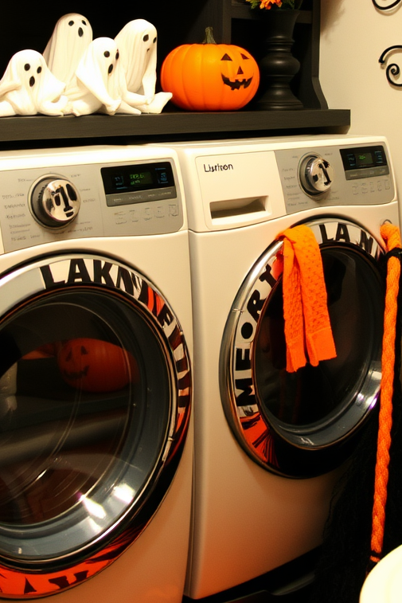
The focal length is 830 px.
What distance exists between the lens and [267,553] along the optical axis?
1.80 meters

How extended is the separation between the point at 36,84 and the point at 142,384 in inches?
23.6

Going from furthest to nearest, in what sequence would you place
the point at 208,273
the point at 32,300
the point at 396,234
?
1. the point at 396,234
2. the point at 208,273
3. the point at 32,300

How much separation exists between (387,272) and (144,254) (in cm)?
67

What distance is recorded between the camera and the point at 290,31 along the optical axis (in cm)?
199

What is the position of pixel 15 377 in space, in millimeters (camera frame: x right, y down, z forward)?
(-302, 121, 1379)

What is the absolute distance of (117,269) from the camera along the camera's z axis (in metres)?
1.38

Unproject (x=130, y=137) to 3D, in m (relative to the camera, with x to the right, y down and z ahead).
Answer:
(-0.15, -0.36, 1.78)

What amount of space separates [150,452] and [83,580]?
233mm

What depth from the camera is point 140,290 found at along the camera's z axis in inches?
55.8

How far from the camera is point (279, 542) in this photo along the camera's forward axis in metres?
1.81

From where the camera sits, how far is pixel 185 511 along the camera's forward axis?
5.26 ft

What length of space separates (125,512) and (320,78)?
125 cm

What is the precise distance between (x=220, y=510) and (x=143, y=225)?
0.60 metres

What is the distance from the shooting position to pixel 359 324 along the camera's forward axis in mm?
1919

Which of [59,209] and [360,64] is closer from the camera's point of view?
[59,209]

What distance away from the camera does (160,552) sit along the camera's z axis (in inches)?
61.6

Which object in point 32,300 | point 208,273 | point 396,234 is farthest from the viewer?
point 396,234

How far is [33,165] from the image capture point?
1.32 m

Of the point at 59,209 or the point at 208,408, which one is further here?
the point at 208,408

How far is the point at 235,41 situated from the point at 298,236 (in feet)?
2.75

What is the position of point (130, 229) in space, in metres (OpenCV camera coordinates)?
(-0.12, -0.12, 1.42)

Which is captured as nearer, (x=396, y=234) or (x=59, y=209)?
(x=59, y=209)
